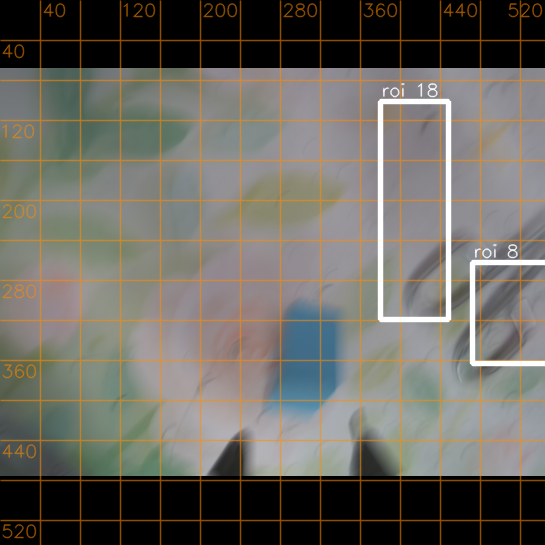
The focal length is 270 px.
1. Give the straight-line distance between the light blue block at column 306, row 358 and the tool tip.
41 millimeters
